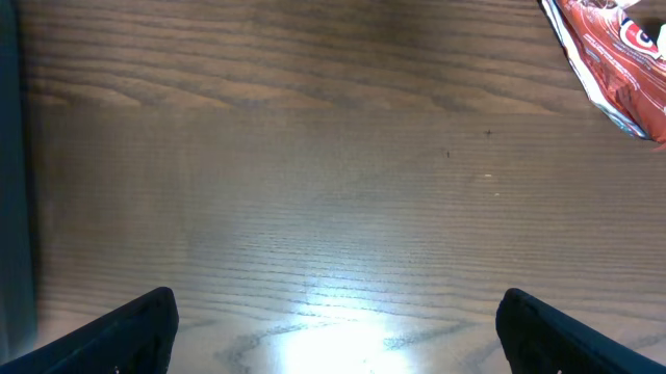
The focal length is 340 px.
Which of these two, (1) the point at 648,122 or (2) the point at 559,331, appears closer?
(2) the point at 559,331

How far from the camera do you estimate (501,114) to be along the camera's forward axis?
0.911ft

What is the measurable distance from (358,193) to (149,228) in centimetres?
17.9

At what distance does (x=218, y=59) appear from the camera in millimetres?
274

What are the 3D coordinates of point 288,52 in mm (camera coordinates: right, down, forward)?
(-38, -110, 274)

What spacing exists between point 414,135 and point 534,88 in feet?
0.348

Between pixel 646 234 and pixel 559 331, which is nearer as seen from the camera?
pixel 559 331

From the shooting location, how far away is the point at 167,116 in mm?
277

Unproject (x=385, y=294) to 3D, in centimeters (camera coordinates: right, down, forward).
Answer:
(4.2, 9.1, 28.8)

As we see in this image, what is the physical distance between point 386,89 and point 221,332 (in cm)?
24.9

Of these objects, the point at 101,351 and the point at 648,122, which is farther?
the point at 648,122

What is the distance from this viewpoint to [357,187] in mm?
281

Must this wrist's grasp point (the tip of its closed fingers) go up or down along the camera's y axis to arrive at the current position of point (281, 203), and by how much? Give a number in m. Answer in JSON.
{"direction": "up", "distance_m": 0.021}

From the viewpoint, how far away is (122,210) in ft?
0.928

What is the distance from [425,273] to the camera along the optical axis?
11.28 inches

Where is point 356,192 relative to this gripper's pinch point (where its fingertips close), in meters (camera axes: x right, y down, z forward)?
(0.018, -0.030, 0.187)

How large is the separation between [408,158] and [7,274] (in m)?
0.330

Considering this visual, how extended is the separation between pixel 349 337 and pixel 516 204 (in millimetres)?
182

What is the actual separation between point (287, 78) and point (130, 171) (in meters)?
0.153

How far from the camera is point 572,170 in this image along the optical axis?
0.281m

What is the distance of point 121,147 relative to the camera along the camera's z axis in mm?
279

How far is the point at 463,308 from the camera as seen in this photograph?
0.288 m

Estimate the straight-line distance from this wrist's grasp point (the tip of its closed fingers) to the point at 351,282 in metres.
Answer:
0.198

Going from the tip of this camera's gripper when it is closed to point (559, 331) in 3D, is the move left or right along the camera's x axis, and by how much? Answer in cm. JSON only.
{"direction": "right", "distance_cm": 4.8}

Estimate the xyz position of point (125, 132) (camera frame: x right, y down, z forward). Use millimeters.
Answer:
(-175, -46, 278)
